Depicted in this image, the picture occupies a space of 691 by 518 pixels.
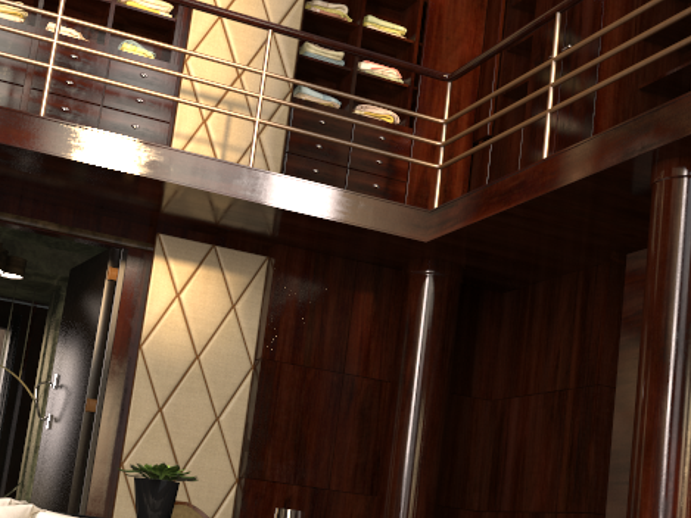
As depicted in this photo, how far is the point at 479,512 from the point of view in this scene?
6.99 metres

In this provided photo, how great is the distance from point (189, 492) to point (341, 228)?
1.52 m

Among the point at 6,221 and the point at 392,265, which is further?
the point at 392,265

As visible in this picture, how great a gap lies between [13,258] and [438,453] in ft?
8.51

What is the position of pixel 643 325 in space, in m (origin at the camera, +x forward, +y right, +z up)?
(4.74, 1.09, -0.25)

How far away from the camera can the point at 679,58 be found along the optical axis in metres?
6.58

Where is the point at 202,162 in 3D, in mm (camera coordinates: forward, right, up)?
(6027, -652, 440)

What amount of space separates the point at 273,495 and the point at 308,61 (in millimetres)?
2430

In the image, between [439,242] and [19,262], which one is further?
[19,262]

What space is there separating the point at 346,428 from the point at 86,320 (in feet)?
4.84

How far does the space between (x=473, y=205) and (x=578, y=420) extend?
1.19 metres

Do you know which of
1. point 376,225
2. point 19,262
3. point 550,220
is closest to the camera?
point 550,220

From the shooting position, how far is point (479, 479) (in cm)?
702

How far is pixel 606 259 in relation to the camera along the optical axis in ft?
20.7

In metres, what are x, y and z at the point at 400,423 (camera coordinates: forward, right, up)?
(6.56, 0.28, -0.83)

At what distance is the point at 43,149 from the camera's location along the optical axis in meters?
5.75

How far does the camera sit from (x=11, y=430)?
8.08m

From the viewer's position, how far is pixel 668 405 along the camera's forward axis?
4543 millimetres

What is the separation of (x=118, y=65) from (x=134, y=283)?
1.13 meters

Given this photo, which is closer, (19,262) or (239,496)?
(239,496)

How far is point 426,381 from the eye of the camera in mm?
6583

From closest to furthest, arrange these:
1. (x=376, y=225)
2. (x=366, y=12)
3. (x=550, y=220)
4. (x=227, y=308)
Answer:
(x=550, y=220)
(x=376, y=225)
(x=227, y=308)
(x=366, y=12)

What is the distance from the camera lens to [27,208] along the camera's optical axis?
656cm
